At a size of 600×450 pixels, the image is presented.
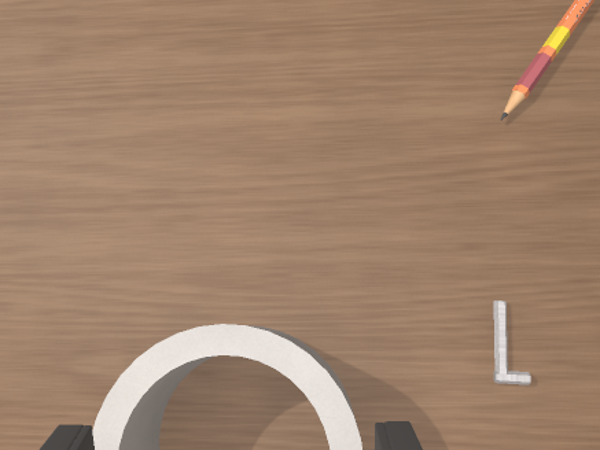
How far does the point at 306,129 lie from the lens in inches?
10.16

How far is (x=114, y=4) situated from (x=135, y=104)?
5.8 centimetres

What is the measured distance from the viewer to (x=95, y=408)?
23.8 cm

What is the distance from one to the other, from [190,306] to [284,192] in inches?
2.71

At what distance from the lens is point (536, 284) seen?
0.238m

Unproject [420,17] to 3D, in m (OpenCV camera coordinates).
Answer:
(0.060, -0.103, 0.266)

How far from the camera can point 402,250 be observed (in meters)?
0.244

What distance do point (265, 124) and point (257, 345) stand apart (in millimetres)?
115

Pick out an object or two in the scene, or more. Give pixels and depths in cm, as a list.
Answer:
- hex key [503,350]: 22.9 cm
- pencil [554,44]: 25.2 cm

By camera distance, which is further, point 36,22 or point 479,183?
point 36,22

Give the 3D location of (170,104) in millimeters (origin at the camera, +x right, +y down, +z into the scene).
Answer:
(-64, -60, 265)

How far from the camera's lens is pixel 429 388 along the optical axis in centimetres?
23.2

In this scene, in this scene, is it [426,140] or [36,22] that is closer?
[426,140]

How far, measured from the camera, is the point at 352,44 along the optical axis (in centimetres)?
26.5

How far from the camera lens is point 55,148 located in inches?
10.39

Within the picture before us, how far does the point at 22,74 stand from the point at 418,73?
0.660 feet

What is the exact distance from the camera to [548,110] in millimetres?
253
